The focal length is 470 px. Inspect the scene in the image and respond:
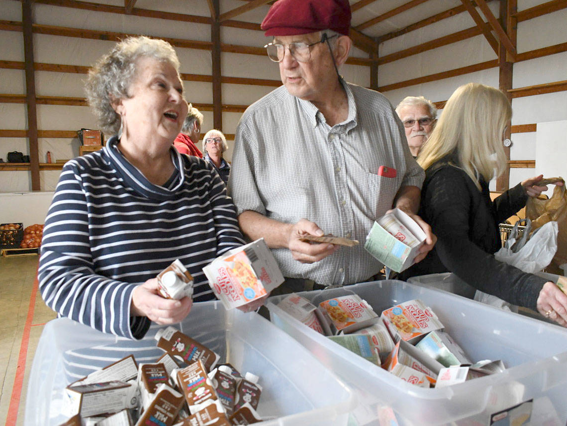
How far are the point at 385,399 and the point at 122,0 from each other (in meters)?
9.97

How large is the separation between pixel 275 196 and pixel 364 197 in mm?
275

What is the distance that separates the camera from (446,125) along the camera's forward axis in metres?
1.64

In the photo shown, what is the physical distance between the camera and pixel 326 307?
1.23m

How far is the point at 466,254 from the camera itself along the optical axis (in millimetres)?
1363

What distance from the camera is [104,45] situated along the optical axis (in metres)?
8.98

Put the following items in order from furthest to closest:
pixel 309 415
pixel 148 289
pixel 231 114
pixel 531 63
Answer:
pixel 231 114 > pixel 531 63 > pixel 148 289 > pixel 309 415

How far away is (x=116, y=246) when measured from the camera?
117 centimetres

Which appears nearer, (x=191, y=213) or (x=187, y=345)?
(x=187, y=345)

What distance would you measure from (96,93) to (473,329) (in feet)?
3.95

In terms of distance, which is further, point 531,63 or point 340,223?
point 531,63

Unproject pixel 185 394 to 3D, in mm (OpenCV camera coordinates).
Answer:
(-176, 326, 847)

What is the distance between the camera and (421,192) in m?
1.64

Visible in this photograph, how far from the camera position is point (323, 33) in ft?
4.44

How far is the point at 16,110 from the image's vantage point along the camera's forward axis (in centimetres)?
844

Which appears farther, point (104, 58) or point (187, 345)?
point (104, 58)

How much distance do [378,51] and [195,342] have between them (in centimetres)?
1182

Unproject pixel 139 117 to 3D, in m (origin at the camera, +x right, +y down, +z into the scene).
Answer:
(-0.39, -0.26, 1.27)

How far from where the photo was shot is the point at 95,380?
948mm

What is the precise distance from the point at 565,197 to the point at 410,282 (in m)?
0.90

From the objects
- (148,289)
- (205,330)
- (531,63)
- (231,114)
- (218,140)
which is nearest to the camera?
(148,289)

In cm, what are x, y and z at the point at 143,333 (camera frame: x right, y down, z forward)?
(-32, 28, 108)

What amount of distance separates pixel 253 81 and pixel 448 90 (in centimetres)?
417
